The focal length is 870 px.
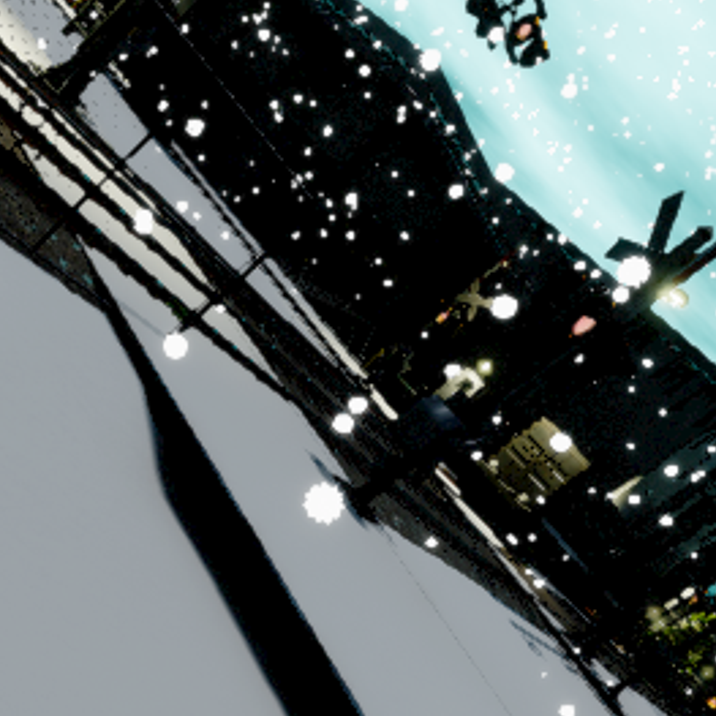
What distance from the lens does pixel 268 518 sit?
7.11 metres

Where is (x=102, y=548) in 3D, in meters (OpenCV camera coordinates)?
(-1.58, 1.18, 5.10)

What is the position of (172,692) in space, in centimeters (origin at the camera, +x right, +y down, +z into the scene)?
(-102, 186, 461)

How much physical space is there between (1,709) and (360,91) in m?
42.1

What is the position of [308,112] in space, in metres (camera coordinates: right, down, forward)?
(-2.77, -11.76, 43.89)

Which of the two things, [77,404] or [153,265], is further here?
[153,265]

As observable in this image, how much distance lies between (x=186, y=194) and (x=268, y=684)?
83.4 ft

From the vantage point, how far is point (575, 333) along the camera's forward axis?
10894mm

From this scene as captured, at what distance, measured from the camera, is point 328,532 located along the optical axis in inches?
345

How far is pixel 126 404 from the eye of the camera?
6992 millimetres

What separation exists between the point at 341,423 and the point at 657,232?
5101 millimetres

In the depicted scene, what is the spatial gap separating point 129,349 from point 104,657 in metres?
3.90

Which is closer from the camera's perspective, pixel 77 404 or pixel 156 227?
pixel 77 404

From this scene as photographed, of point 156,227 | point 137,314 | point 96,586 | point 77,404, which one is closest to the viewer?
point 96,586

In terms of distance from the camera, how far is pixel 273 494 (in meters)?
7.90

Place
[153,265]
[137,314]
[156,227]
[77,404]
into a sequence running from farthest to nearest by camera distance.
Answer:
[156,227], [153,265], [137,314], [77,404]

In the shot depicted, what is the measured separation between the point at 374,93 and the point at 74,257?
36.3m

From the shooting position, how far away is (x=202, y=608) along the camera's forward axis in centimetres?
585

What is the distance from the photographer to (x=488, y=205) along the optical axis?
4951cm

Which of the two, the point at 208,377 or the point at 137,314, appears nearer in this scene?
the point at 137,314

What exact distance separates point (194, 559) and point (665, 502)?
67.8 metres

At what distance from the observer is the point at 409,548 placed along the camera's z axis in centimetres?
1480

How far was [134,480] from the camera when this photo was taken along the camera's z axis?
6.51 m
